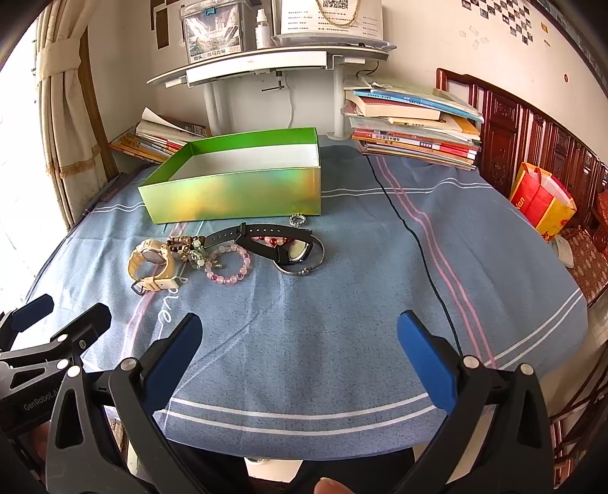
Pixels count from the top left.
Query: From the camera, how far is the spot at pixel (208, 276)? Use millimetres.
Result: approx. 244 mm
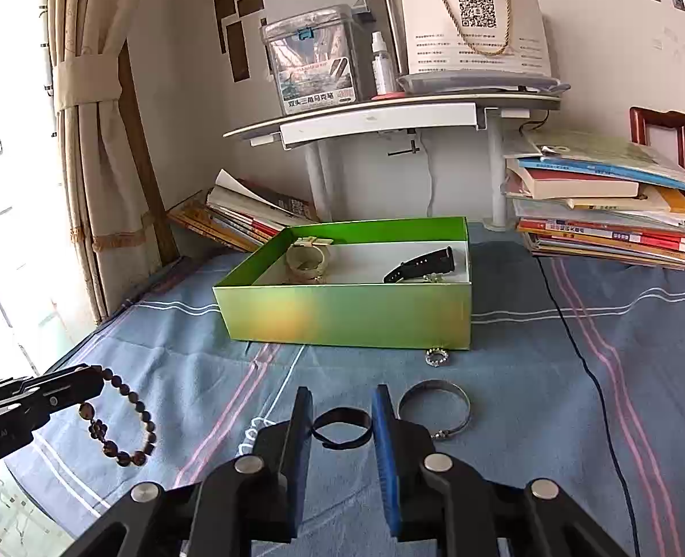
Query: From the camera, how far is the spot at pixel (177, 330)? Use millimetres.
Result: approx. 448 mm
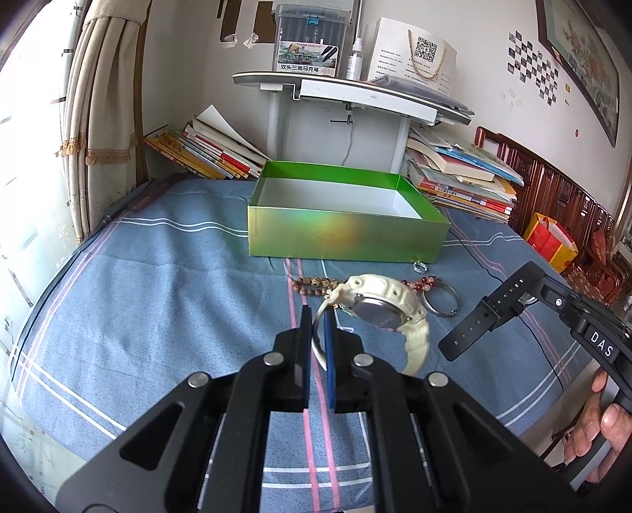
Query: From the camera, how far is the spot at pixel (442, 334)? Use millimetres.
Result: approx. 235 mm
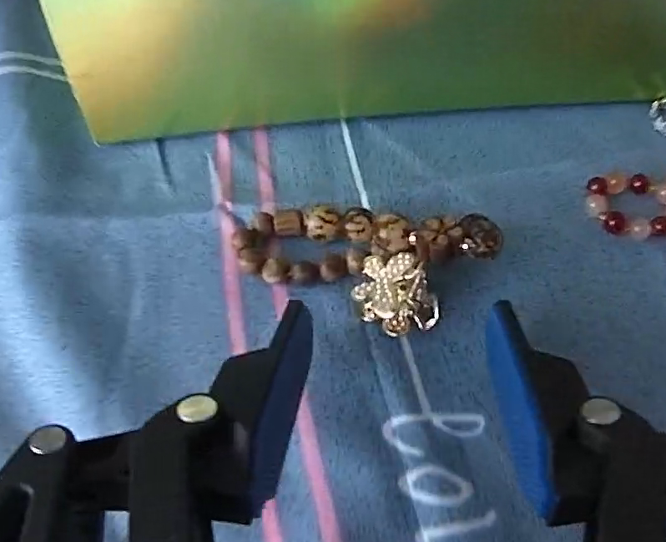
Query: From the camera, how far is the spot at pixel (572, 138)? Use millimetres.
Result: approx. 177 mm
